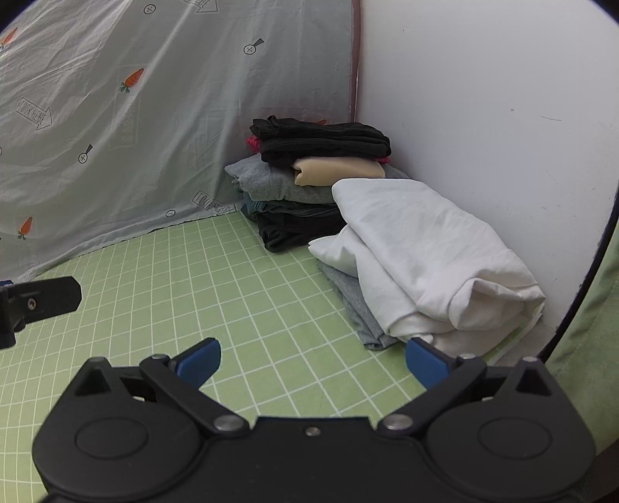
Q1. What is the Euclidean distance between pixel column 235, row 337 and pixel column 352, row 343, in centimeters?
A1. 15.5 centimeters

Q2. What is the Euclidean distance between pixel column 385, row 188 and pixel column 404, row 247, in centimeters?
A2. 12.9 centimeters

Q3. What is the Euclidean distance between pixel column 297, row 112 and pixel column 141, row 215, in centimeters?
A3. 48.0 centimeters

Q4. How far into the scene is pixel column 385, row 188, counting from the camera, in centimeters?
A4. Maybe 44.3 centimeters.

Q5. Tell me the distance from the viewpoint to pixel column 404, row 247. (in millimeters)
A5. Approximately 362 millimeters.

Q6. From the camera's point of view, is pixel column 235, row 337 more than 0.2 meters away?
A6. Yes.

